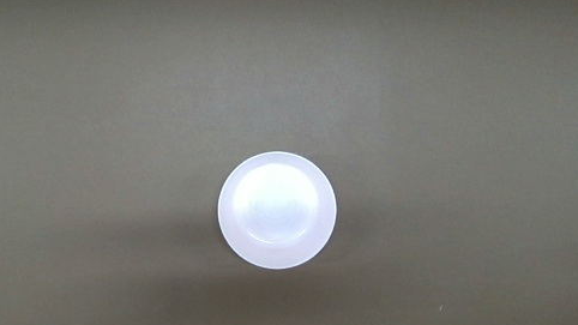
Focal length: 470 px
[request] I'm wondering whether the pink bowl is less wide than 20 cm. Answer yes or no.
[reply] Yes.
